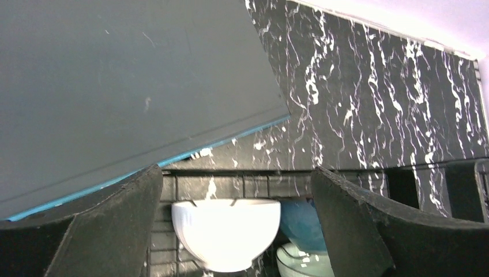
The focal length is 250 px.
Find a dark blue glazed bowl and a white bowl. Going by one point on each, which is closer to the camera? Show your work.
Dark blue glazed bowl: pixel (299, 220), depth ≈ 27.6 cm
White bowl: pixel (226, 234), depth ≈ 23.4 cm
Comparison: 23.4 < 27.6
Closer to the camera: white bowl
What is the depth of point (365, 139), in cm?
47.2
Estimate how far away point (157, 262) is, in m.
0.30
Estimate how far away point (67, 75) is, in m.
0.27
